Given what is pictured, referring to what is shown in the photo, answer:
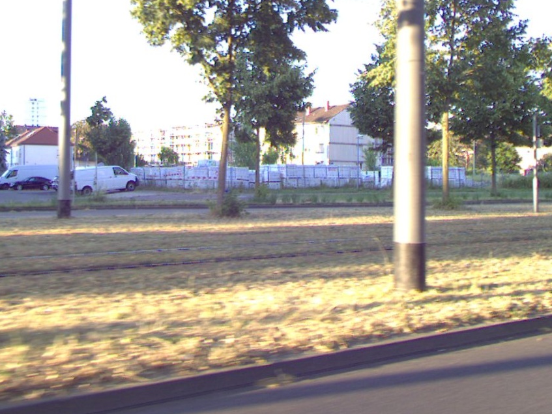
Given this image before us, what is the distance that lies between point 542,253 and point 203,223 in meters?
7.44

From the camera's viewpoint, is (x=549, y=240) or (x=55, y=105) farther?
(x=55, y=105)

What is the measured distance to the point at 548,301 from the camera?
6827mm

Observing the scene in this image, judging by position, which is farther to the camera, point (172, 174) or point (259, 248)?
point (172, 174)

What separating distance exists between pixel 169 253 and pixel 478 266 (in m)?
4.55

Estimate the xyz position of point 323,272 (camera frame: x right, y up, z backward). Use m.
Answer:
(0.61, -0.83, -8.80)

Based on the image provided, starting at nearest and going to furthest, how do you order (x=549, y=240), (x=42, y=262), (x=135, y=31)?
1. (x=42, y=262)
2. (x=549, y=240)
3. (x=135, y=31)

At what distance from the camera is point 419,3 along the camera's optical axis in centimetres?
692

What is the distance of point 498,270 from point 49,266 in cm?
608

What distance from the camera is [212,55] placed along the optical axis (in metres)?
19.3

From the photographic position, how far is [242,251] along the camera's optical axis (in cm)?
1043

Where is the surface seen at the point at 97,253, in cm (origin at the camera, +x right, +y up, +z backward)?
(-275, -69, -972)

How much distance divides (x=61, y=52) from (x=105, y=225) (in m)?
4.50

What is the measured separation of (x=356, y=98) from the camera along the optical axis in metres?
39.6

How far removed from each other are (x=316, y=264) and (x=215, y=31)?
9.66 m

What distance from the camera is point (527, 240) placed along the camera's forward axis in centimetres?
1334

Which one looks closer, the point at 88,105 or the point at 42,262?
the point at 42,262

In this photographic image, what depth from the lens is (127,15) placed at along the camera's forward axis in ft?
60.0

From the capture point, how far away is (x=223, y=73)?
60.5ft

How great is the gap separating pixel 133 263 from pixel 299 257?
103 inches

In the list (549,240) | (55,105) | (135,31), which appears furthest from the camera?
(135,31)

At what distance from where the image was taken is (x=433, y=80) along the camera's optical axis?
80.8 ft

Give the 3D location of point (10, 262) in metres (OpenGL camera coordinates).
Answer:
(-3.62, -0.74, -8.48)
